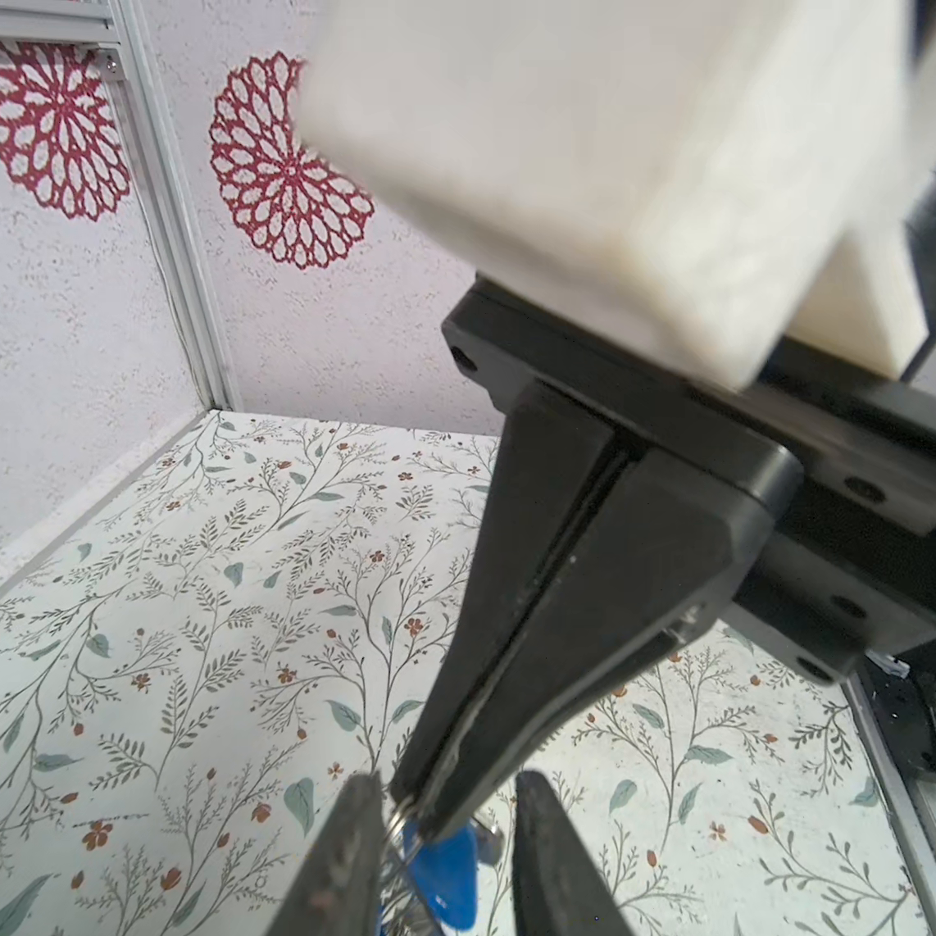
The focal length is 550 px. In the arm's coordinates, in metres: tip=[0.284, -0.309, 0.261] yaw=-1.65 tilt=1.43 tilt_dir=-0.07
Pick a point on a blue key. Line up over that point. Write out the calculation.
Blue key: pixel (451, 877)
Spot straight below the gripper: (441, 805)
Offset right in the image ≈ 0.001 m
Offset up in the image ≈ 0.001 m
Image right, in the arm's axes = (cos(yaw), sin(yaw)) = (cos(-1.65), sin(-1.65)) = (-0.079, -0.997)
Image up, in the arm's axes = (-sin(yaw), cos(yaw)) = (0.997, -0.079)
Move = offset right · image right + offset up · image up = 0.001 · (-0.079, -0.997) + 0.001 · (0.997, -0.079) = (0.001, -0.001) m
Goal = tip + move = (0.284, -0.309) + (0.001, -0.001) = (0.285, -0.310) m
Length of the move = √(0.001² + (-0.001)²) = 0.001 m
Lined up before moving (within 0.02 m)? 0.001 < 0.02, so yes
